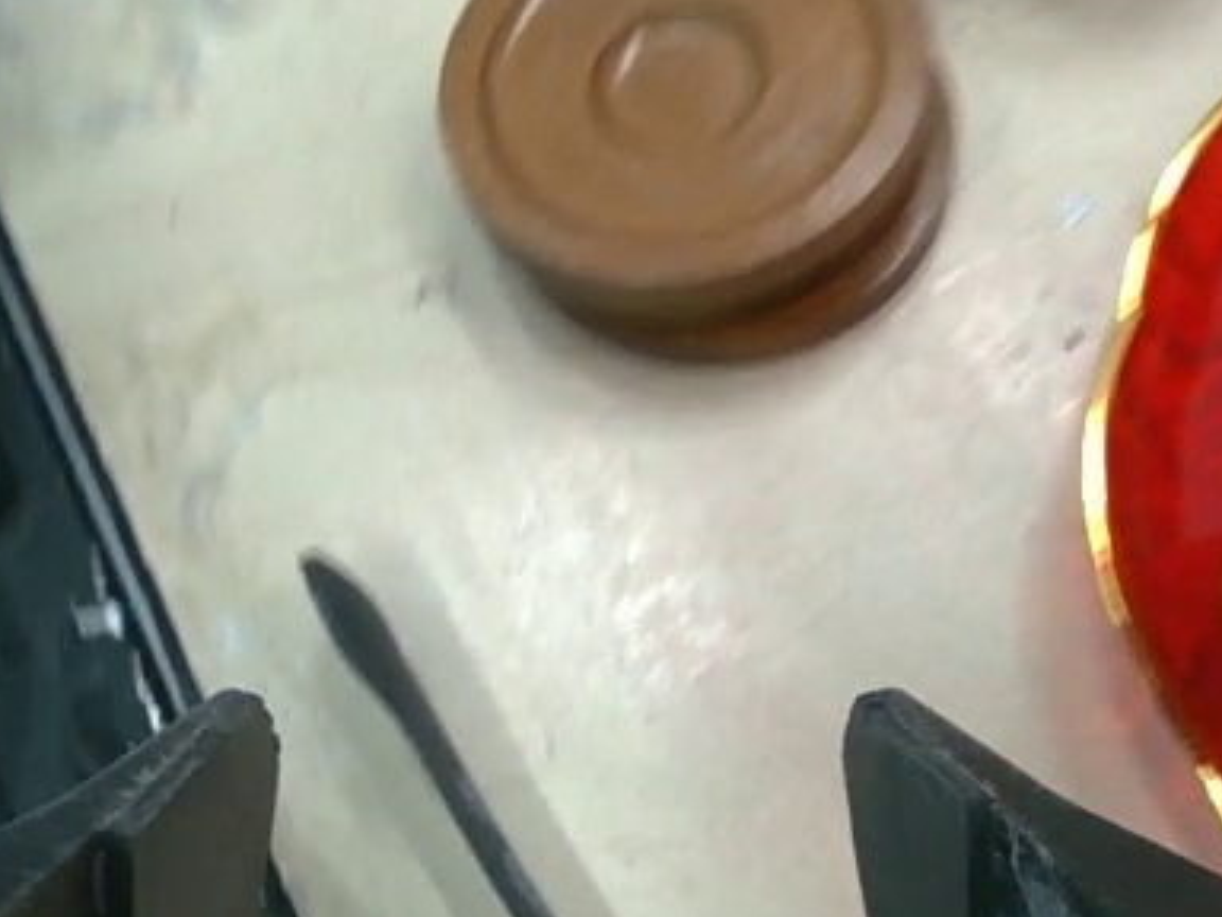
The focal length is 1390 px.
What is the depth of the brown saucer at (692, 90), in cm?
29.6
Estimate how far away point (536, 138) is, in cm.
30.6
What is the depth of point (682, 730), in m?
0.29
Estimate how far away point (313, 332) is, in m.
0.34
